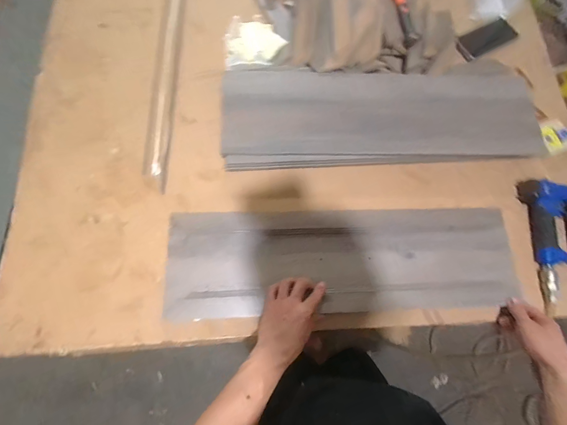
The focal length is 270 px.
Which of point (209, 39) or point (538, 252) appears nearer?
point (538, 252)

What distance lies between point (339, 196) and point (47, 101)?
63.6cm

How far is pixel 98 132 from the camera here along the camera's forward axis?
54.4 centimetres

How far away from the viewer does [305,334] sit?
417 millimetres

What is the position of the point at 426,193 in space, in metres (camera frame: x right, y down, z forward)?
(0.305, -0.041, 0.570)

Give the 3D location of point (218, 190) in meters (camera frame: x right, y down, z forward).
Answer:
(-0.133, -0.045, 0.542)

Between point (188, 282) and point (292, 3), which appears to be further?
point (292, 3)

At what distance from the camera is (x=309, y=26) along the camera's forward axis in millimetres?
595

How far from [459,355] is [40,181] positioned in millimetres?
1619

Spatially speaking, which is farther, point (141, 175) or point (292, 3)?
point (292, 3)

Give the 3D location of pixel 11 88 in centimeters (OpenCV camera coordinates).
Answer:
(-119.1, -54.2, 116.8)

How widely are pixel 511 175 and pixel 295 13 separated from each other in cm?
59.9

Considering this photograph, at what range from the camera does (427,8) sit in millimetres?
647

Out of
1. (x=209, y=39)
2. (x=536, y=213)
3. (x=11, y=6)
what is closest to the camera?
(x=536, y=213)

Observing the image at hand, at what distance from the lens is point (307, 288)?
0.478m

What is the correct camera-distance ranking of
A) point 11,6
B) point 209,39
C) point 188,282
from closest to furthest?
point 188,282 → point 209,39 → point 11,6

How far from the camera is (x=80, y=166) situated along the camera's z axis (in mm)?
532

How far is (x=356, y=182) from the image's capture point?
0.588 metres

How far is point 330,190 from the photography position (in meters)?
0.598

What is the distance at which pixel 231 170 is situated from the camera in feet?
1.812

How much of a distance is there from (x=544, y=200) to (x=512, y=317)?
252 mm

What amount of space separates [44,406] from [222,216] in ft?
4.745

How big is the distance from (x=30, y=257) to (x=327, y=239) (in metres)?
0.543
